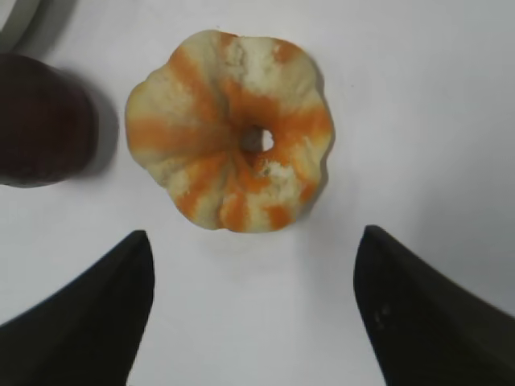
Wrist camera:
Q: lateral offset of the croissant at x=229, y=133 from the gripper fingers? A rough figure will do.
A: 0.01 m to the left, roughly.
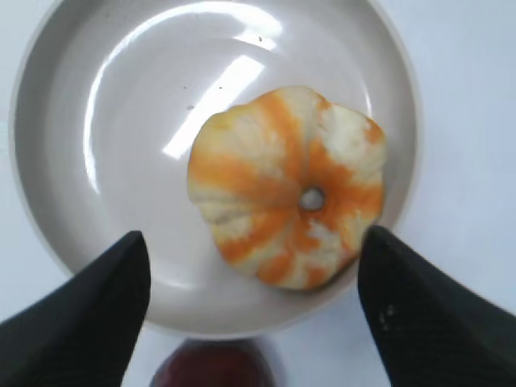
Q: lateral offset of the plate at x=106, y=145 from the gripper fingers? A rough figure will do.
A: 0.08 m to the left, roughly.
